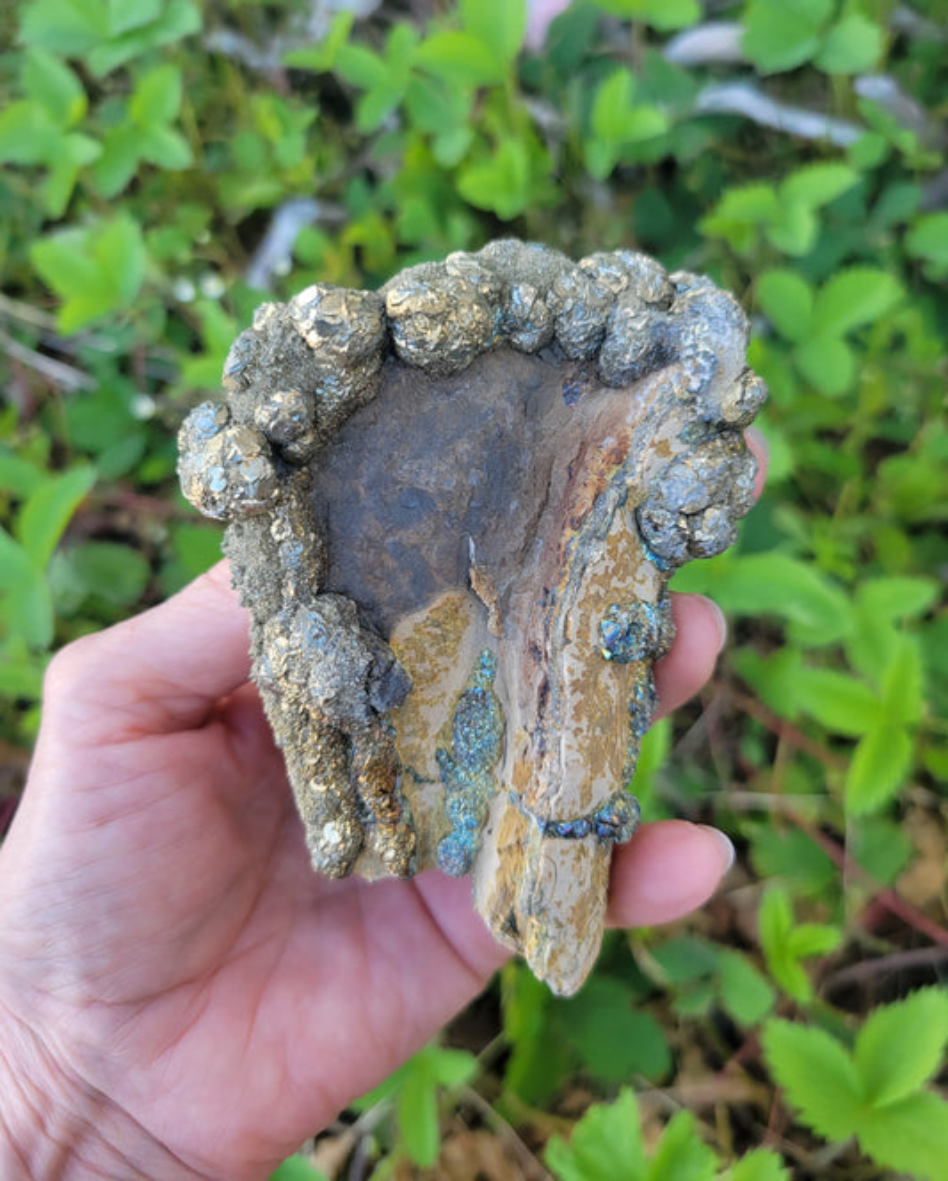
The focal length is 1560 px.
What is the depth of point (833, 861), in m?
0.351
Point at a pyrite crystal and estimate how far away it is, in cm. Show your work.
Pixel: (474, 555)
Endpoints: (495, 934), (511, 241)
Size in the image = √((511 − 495)² + (934 − 241)²) = 693 px
Physical size ≈ 12.0 cm
Depth = focal length × physical size / size in the image = 1560 × 12.0 / 693 = 27.0 cm
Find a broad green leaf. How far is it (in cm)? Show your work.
Pixel: (783, 594)
Endpoints: (696, 564), (849, 619)
Size in the image = √((849 − 696)² + (619 − 564)²) = 163 px
Physical size ≈ 3.3 cm
Depth = focal length × physical size / size in the image = 1560 × 3.3 / 163 = 31.6 cm
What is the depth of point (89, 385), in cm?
40.3
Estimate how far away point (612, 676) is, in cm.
27.1
